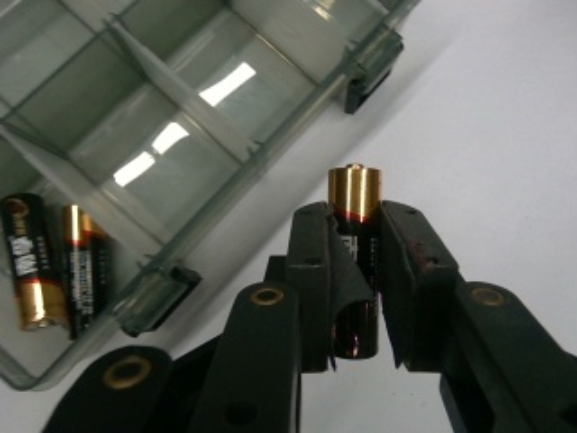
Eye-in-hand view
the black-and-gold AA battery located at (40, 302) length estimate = 4.9 cm
